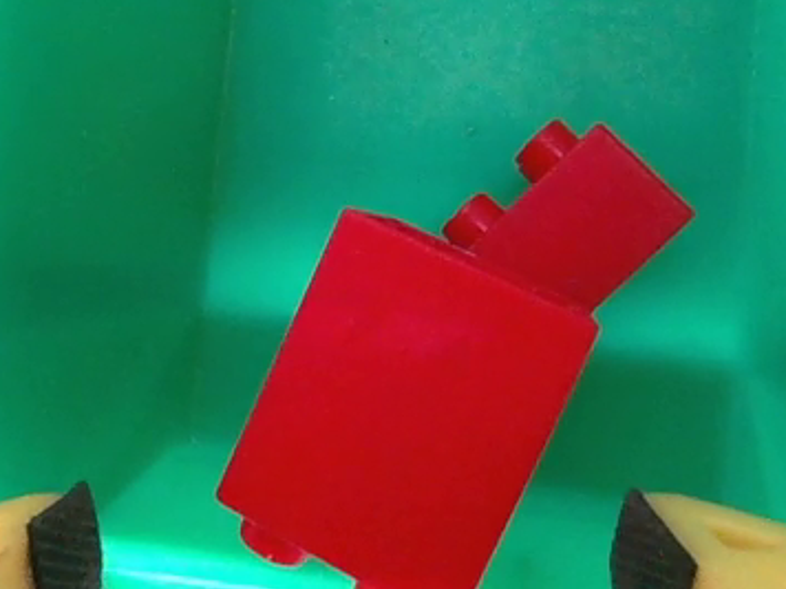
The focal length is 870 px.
Should the end effector go left or right so it's aligned with the green bin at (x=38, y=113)?
Answer:
Left.
In the camera on the hand, the green bin is how much up or down from the gripper center line in cm? Roughly is fine.
Answer:
Up by 4 cm.
Gripper pointing at the red brick with under 2.2 cm of offset from its axis? (Y/N)
Answer:
Y.
Moving forward 5 cm along where it's aimed, does the hand stay short of the green bin? (Y/N)
Answer:
N.
